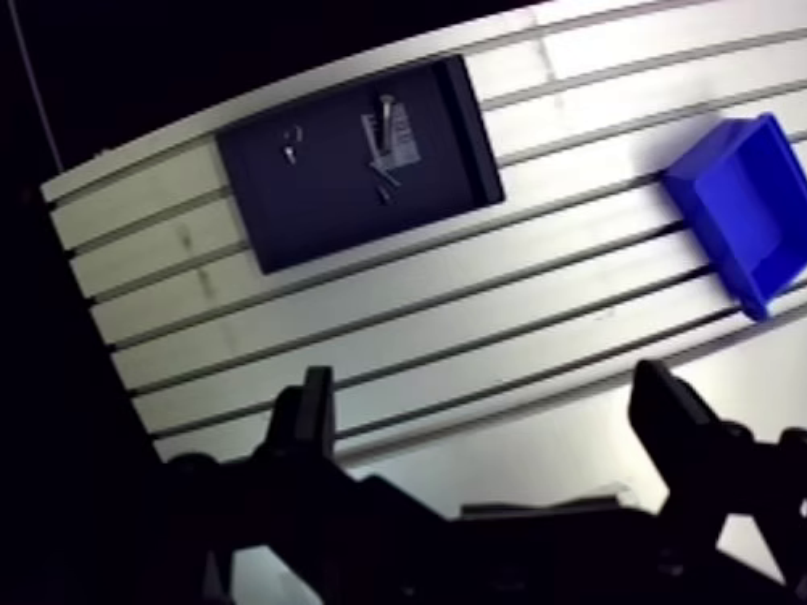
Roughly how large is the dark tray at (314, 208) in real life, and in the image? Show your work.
Real size ~ 20.7 cm
Edges: (237, 200), (482, 125)
Size in pixels = sqrt((482 - 237)**2 + (200 - 125)**2) = 256 px
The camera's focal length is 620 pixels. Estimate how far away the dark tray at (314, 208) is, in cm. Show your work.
Distance = focal length * real size / size in pixels = 620 * 20.7 / 256 = 50.1 cm
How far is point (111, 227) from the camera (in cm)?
52.8
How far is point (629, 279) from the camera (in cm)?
53.3
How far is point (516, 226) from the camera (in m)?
0.521
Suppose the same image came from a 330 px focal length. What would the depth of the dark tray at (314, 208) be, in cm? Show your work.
Distance = focal length * real size / size in pixels = 330 * 20.7 / 256 = 26.7 cm
